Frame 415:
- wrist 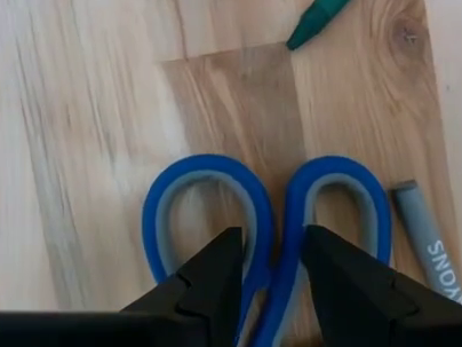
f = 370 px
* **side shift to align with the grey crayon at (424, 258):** right by 44mm
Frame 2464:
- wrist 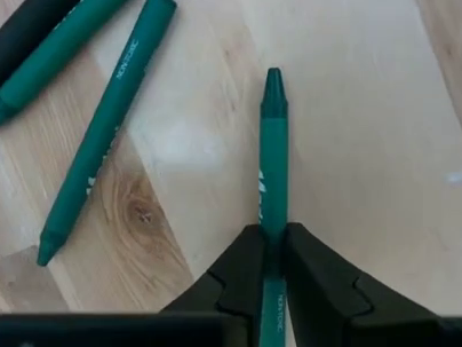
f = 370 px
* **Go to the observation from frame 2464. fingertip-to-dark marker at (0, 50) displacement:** left by 71mm, up by 54mm, forward by 2mm
